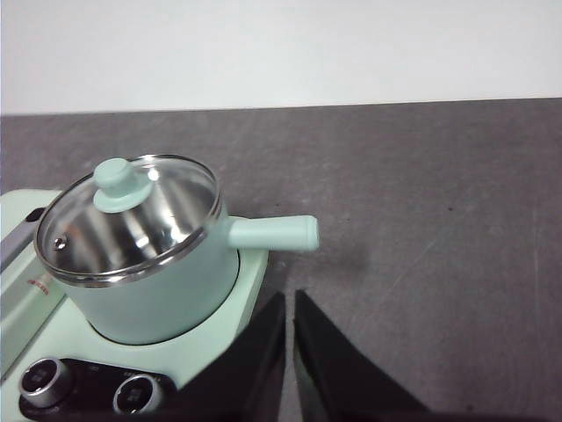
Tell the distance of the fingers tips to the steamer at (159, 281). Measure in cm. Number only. 20.7
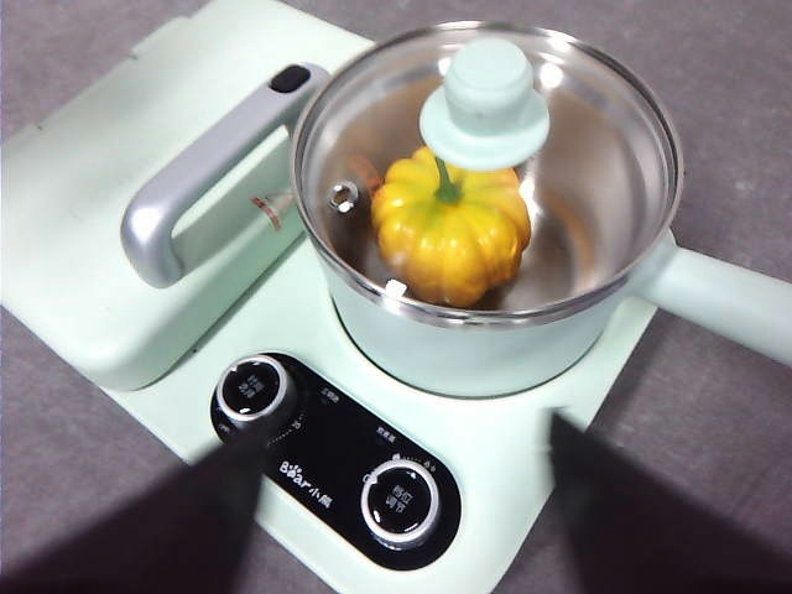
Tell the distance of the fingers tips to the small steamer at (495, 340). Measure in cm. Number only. 9.3
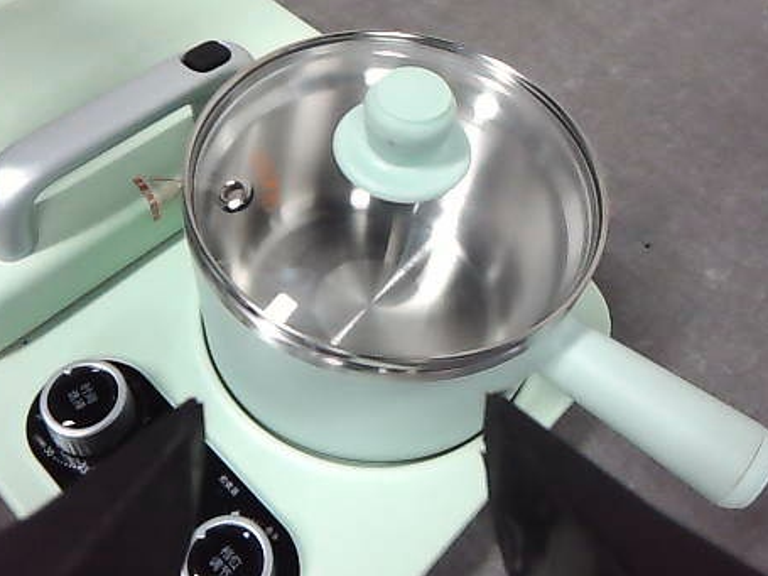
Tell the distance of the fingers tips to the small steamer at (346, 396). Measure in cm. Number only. 13.9
